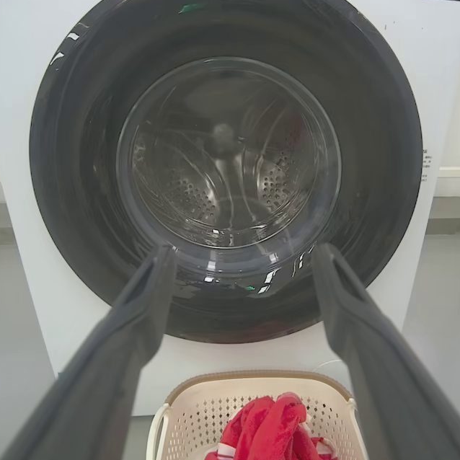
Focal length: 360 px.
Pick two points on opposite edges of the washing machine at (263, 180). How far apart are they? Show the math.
True size ≈ 58.0 cm
Edge pixels: (1, 180), (433, 180)
Apparent size = 433 − 1 = 432 px
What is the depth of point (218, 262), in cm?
54.1
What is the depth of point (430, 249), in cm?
123.1
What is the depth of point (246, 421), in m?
0.437
